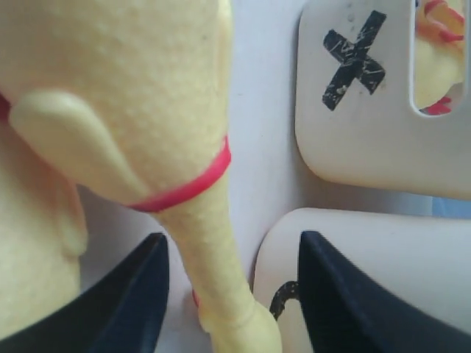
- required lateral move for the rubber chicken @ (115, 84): left
